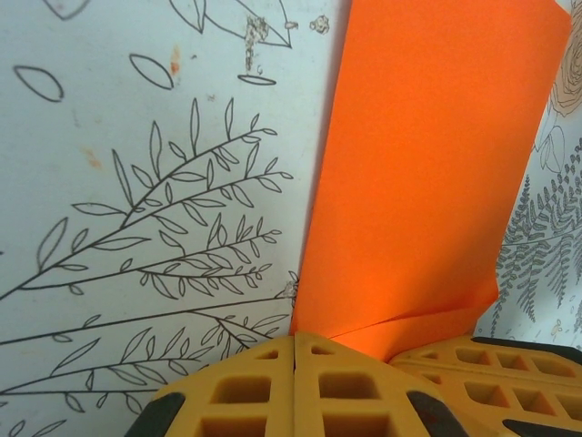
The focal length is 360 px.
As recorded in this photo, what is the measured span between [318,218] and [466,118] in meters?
0.06

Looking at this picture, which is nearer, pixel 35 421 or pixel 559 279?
pixel 35 421

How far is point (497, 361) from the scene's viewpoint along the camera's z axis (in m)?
0.12

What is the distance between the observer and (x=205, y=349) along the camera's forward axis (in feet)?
0.26

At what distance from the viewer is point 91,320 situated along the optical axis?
0.211 ft

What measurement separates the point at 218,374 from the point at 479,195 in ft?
0.33

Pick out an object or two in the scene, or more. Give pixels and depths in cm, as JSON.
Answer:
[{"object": "sheet", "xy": [428, 155], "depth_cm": 9.9}]

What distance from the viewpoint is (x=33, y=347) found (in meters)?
0.06

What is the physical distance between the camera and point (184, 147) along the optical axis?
6.4cm

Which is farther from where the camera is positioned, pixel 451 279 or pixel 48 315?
pixel 451 279

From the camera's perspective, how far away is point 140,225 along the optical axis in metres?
0.06

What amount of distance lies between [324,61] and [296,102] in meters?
0.01

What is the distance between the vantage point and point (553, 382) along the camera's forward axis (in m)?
0.11

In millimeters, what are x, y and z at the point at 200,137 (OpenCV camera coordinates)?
(-16, -15, 65)

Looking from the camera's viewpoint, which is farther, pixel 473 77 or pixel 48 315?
pixel 473 77

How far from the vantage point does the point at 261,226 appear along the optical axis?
0.08 m

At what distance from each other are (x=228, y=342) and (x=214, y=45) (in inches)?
2.46

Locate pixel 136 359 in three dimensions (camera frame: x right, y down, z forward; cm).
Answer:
(-3.0, 2.8, 7.1)
